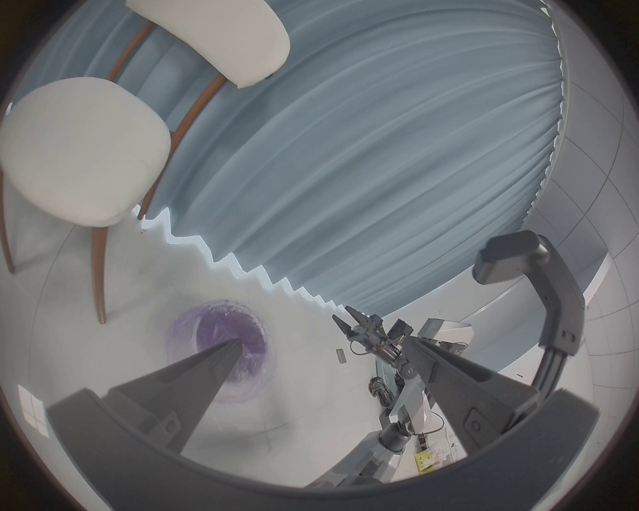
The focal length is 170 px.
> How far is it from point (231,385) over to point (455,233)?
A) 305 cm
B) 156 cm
B
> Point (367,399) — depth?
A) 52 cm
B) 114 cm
B
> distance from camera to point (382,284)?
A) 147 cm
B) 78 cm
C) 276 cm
A
